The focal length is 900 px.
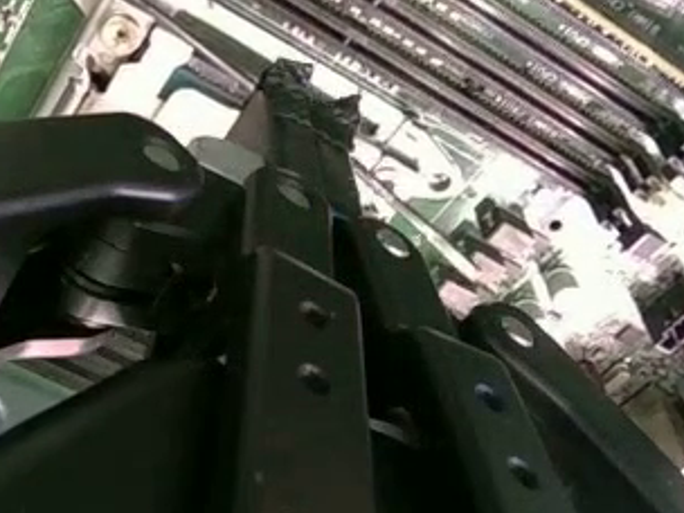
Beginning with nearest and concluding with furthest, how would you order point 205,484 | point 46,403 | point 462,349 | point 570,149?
1. point 205,484
2. point 462,349
3. point 570,149
4. point 46,403

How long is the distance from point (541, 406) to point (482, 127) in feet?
0.33

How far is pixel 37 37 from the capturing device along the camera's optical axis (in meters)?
0.18

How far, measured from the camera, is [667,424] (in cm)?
25.1

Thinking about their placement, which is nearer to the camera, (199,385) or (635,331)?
(199,385)

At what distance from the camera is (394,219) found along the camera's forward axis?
219mm

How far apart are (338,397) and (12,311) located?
4.2 centimetres

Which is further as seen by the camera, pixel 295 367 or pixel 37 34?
pixel 37 34

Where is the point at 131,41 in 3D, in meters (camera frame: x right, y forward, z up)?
(-0.044, 0.180, 0.045)

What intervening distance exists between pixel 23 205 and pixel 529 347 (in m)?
0.07

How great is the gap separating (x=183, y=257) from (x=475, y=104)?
0.11 meters

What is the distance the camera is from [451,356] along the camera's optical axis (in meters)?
0.10

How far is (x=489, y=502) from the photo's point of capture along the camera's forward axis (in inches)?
3.18

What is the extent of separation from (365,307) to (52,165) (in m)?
0.04

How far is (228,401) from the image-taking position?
8.0 cm

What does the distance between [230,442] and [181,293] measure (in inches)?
1.54

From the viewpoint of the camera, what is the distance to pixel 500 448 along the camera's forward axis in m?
0.09

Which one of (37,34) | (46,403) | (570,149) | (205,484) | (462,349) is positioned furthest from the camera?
(46,403)

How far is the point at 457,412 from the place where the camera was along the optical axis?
0.297ft

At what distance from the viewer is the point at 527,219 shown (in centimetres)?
22.4

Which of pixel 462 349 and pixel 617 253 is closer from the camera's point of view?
pixel 462 349

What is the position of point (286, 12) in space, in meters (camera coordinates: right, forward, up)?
(-0.011, 0.181, 0.050)

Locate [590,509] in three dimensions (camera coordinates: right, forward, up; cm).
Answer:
(2.7, 10.5, -2.8)
